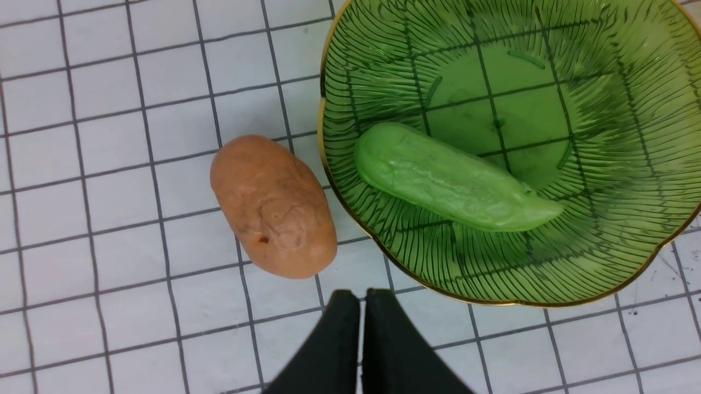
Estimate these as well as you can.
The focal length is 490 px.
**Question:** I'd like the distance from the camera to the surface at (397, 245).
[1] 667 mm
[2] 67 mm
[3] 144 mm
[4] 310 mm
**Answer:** [4]

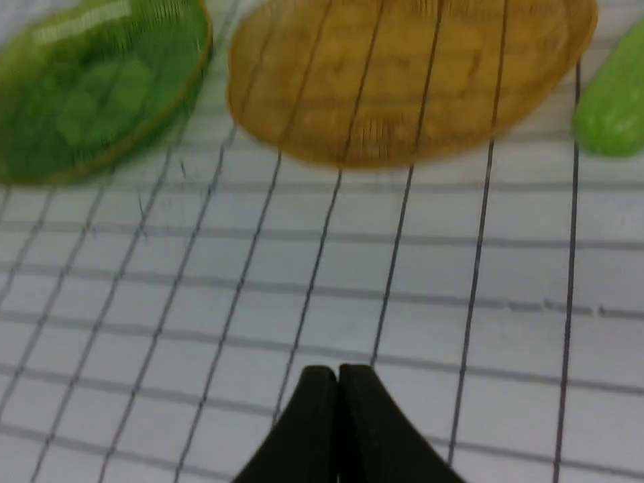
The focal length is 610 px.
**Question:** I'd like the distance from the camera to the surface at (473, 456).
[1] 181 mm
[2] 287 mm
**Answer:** [2]

